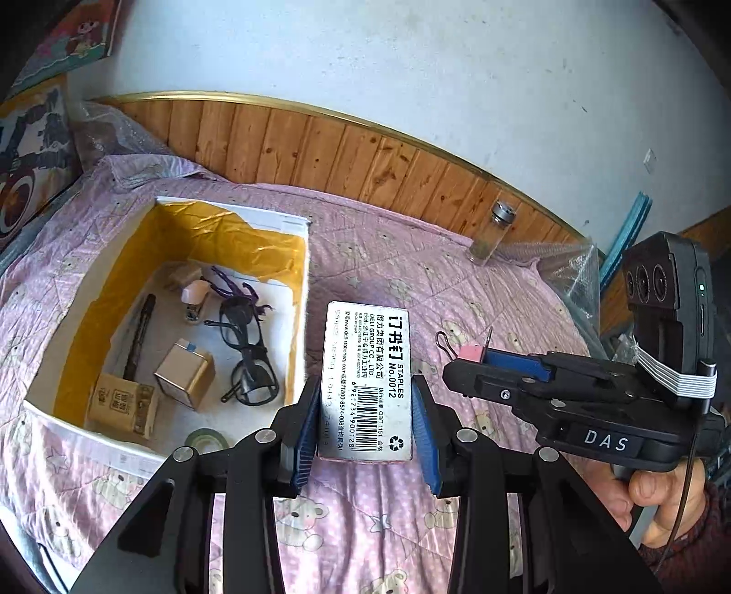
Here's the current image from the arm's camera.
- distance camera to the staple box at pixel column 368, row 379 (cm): 11.0
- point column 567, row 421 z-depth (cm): 8.1
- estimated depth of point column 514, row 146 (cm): 59.8
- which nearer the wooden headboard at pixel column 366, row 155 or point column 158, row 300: point column 158, row 300
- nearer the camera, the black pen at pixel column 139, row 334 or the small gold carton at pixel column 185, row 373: small gold carton
